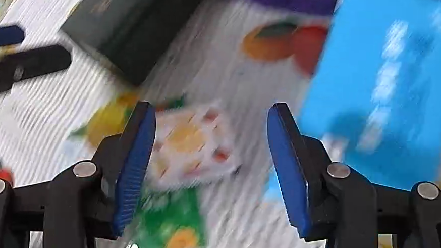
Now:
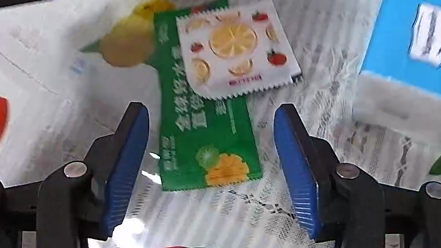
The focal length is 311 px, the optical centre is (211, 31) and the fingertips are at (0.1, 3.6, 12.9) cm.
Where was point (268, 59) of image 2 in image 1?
[213, 156]
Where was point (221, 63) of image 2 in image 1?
[178, 158]
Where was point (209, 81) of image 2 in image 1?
[168, 172]
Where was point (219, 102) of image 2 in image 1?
[175, 190]
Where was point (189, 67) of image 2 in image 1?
[153, 161]
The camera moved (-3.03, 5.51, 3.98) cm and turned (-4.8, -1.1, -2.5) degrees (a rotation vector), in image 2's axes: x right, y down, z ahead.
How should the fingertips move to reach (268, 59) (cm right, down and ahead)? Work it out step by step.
Same point in image 1: (213, 156)
Lens distortion: too large to triangulate
Estimated depth ≈ 18.1 cm
Right of the camera = (x - centre x) * depth / focal length = (268 - 211) * 18.1 / 311 = 3.3 cm
Down from the camera = (y - centre y) * depth / focal length = (59 - 31) * 18.1 / 311 = 1.6 cm
Offset = (right, down, depth) - fingertips = (3.3, 1.6, 18.1) - (0.1, 3.6, 12.9) = (3.2, -2.0, 5.2) cm
Would closing now pinch that exact spot? no
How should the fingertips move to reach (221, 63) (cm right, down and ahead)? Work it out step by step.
Same point in image 1: (178, 158)
Lens distortion: too large to triangulate
Estimated depth ≈ 18.3 cm
Right of the camera = (x - centre x) * depth / focal length = (221 - 211) * 18.3 / 311 = 0.6 cm
Down from the camera = (y - centre y) * depth / focal length = (63 - 31) * 18.3 / 311 = 1.9 cm
Offset = (right, down, depth) - fingertips = (0.6, 1.9, 18.3) - (0.1, 3.6, 12.9) = (0.5, -1.7, 5.4) cm
Would closing now pinch that exact spot? no
